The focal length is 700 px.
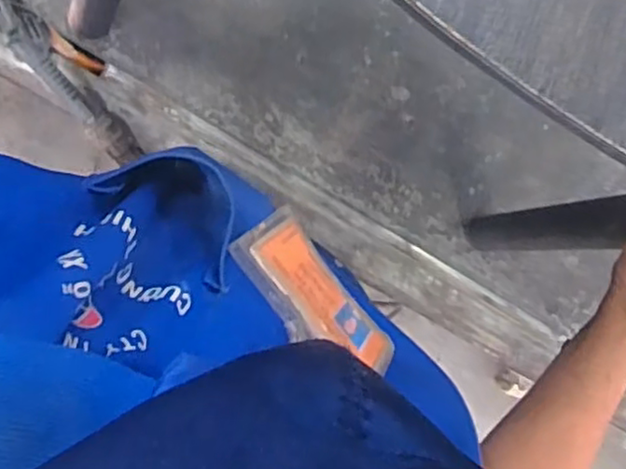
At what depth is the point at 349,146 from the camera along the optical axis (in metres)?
0.742

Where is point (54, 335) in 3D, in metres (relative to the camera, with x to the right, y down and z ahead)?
(-0.079, 0.031, 0.212)

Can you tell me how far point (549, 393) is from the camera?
0.472 meters

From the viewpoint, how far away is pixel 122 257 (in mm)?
272

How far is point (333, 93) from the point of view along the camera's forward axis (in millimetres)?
736

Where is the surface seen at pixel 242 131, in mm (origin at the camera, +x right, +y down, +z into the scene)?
(-74, -108, 727)

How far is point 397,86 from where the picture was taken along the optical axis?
0.750 metres

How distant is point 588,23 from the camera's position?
11.15 inches

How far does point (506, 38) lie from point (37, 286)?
19.7 centimetres

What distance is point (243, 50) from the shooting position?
0.720 m

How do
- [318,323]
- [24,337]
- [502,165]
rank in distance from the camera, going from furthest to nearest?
[502,165] > [318,323] > [24,337]

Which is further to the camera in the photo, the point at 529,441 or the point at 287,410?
the point at 529,441

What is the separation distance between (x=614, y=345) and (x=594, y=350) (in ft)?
0.042

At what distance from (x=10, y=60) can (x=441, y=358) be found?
3.746ft

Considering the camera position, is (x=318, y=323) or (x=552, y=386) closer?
(x=318, y=323)

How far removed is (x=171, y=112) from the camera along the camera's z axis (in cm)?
71.4

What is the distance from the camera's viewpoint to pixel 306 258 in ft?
1.227

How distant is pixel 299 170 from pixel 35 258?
1.746 ft

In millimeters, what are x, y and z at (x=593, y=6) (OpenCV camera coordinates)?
(115, -93, 284)

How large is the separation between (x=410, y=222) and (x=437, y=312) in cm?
11.1

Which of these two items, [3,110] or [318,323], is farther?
[3,110]

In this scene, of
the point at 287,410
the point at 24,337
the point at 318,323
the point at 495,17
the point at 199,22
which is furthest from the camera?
the point at 199,22

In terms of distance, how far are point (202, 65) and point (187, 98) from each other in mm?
38
